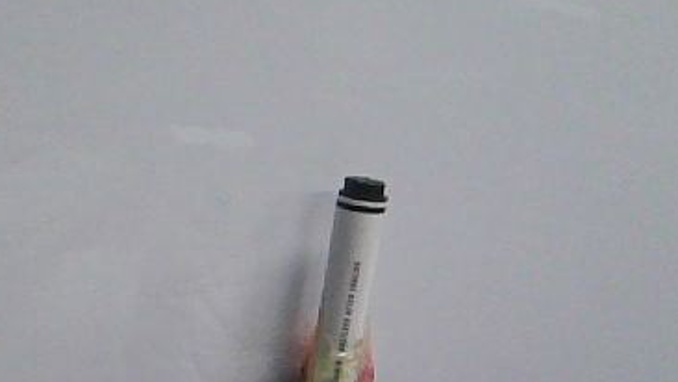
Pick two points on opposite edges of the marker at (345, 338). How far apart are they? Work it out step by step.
Physical span: about 1.7 cm
Edge pixels: (315, 335), (365, 341)
Apparent span = sqrt((365 - 315)^2 + (341 - 335)^2) = 50 px
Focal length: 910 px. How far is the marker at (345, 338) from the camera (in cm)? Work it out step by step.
Depth = focal length * physical span / apparent span = 910 * 1.7 / 50 = 30.9 cm
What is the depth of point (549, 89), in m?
0.309
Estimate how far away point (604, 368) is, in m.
0.365
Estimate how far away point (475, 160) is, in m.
0.303
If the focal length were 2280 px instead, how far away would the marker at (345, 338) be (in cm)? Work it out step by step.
Depth = focal length * physical span / apparent span = 2280 * 1.7 / 50 = 77.5 cm
